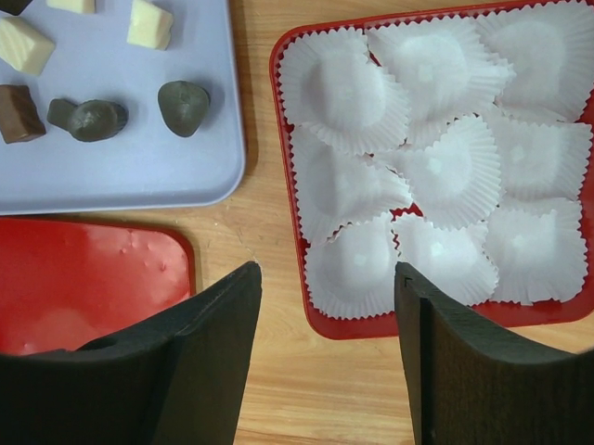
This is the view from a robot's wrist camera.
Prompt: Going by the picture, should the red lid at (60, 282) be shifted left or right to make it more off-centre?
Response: left

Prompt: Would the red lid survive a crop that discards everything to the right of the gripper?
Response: yes

